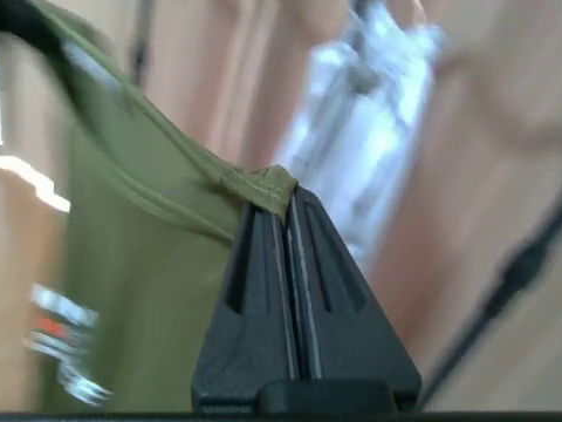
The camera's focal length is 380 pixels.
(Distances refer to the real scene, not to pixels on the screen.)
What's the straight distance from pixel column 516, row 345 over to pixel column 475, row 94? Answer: 384 millimeters
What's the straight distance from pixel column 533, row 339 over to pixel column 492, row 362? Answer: 78 millimeters
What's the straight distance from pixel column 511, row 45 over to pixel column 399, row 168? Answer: 203 millimeters
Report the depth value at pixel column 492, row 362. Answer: 631 millimeters
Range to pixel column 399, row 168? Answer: 589 millimeters
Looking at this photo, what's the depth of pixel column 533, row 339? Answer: 587 millimeters
